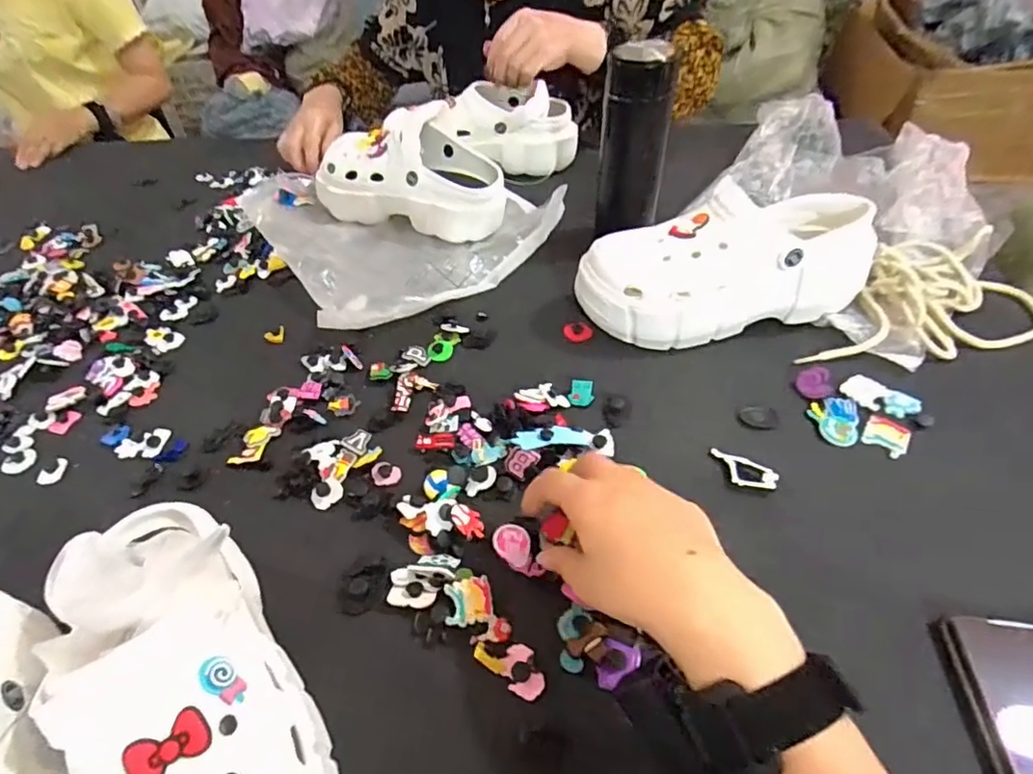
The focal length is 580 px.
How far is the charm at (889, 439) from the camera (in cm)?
43.7
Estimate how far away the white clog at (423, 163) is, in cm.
70.8
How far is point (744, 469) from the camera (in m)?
0.422
